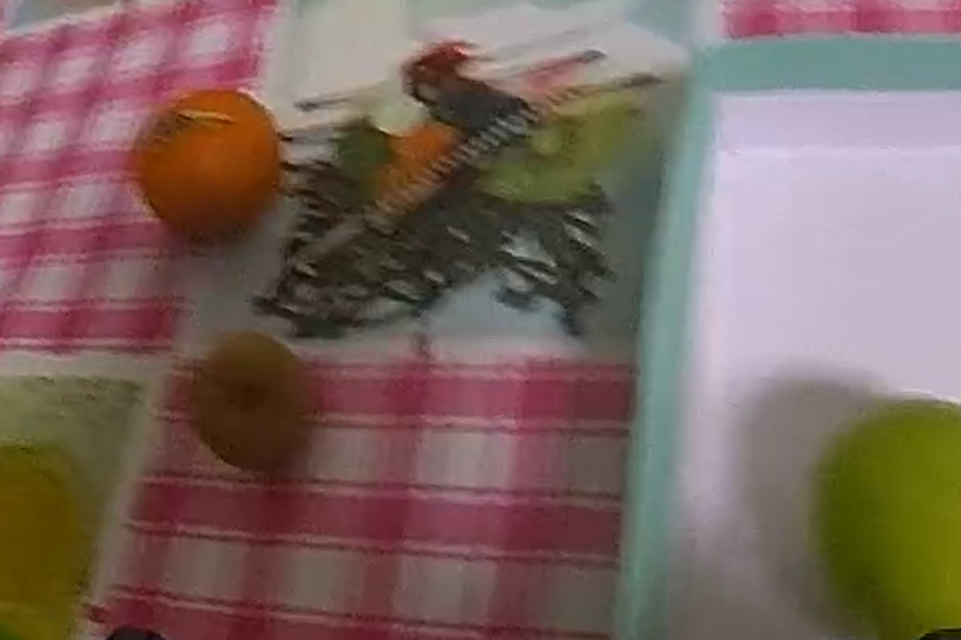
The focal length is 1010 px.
[request] If the robot was trying to centre the small brown fruit at pixel (249, 398), did its aim overshoot to the right?
A: yes
B: no
[reply] A
[request] From which side should air be blown at the small brown fruit at pixel (249, 398) to move it away from the photo's middle, right or left?
A: left
B: right
[reply] B
